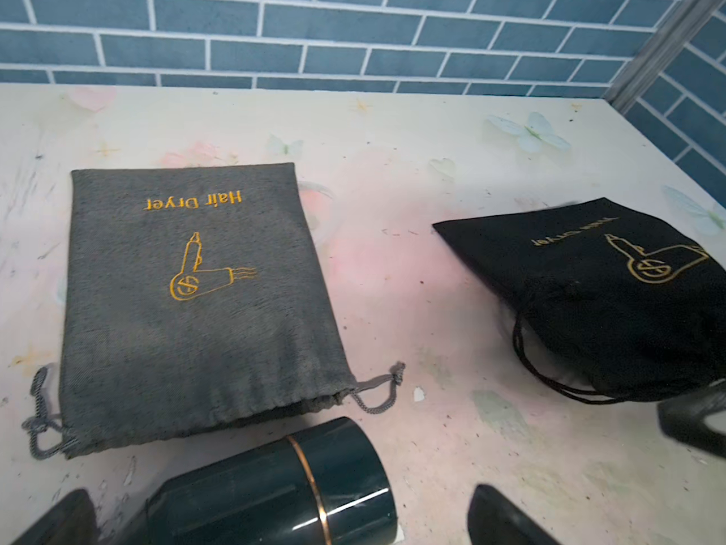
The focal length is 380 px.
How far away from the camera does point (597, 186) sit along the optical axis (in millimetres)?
567

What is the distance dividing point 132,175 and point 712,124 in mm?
808

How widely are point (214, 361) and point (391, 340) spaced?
0.15 m

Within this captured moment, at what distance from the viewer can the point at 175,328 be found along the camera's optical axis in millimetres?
266

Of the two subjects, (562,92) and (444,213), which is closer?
(444,213)

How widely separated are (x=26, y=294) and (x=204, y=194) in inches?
6.49

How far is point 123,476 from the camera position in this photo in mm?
208

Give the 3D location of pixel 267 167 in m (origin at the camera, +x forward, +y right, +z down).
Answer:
(0.380, -0.101, -0.101)

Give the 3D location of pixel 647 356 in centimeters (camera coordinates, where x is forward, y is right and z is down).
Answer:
(30.3, 18.4, 5.3)

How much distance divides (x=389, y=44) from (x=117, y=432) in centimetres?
52.9

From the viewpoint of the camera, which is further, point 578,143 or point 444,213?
point 578,143

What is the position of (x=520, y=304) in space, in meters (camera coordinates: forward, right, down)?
(0.348, 0.122, 0.025)

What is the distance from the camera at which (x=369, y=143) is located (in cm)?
47.5

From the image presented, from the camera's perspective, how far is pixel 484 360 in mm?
347

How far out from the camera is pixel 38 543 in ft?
0.20

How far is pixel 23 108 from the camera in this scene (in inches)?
13.05

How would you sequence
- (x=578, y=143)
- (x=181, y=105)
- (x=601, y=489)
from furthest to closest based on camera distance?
(x=578, y=143) → (x=181, y=105) → (x=601, y=489)

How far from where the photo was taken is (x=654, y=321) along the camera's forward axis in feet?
1.03

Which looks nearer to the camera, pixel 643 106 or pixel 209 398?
pixel 209 398

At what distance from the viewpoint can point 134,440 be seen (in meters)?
0.22

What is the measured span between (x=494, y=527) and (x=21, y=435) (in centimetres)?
26.6

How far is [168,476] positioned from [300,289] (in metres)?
0.15

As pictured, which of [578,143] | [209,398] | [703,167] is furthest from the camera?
[703,167]
